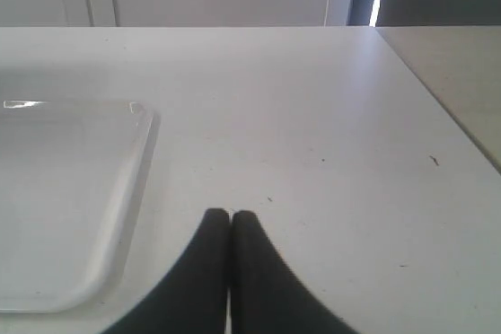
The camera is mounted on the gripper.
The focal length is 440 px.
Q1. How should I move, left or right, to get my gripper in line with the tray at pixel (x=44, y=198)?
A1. left

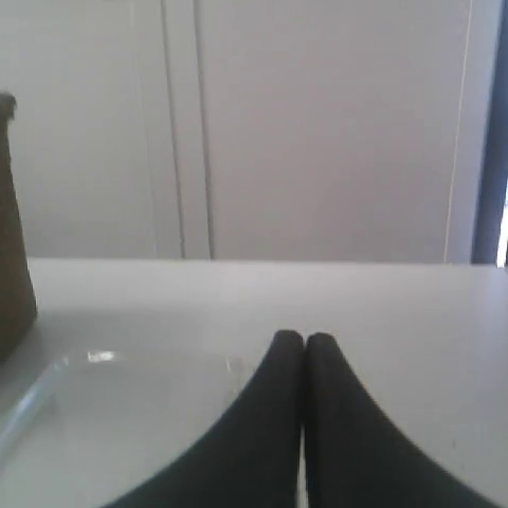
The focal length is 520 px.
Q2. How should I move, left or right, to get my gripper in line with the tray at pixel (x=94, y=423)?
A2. left

